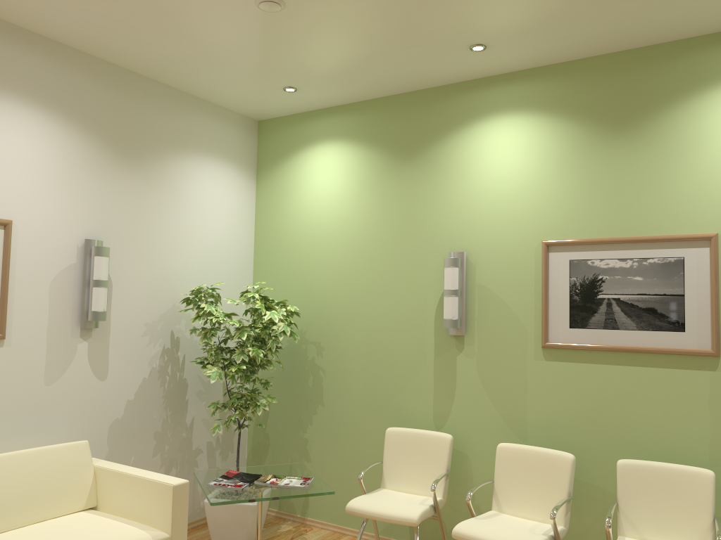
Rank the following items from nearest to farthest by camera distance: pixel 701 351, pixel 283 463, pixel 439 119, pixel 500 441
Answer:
pixel 701 351 < pixel 500 441 < pixel 439 119 < pixel 283 463

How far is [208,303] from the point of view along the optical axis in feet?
14.8

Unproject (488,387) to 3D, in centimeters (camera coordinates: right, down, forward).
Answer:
(87, 79, 421)

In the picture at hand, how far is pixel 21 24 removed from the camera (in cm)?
372

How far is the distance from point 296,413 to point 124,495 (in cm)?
173

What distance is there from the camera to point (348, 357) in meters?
4.83

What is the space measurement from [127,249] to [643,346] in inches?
135

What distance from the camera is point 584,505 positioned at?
383cm

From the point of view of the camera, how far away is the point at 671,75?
12.2ft

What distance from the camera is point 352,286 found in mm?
4857

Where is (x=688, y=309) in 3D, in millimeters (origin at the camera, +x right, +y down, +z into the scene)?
(1887, 225, 3595)

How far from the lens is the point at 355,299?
4.84 m

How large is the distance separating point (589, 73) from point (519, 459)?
2.48 metres

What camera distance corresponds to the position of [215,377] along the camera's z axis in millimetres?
4413

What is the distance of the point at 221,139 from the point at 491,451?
126 inches

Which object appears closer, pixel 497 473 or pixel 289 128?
pixel 497 473

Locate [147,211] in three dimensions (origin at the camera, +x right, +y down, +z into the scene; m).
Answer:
(-1.53, -0.42, 4.50)

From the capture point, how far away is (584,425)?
3.86 meters

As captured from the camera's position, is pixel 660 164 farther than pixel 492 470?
No

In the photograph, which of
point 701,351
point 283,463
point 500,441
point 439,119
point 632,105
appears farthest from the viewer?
point 283,463

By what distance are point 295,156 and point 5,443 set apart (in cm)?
297

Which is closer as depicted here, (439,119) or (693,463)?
(693,463)

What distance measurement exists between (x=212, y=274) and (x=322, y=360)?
1118mm
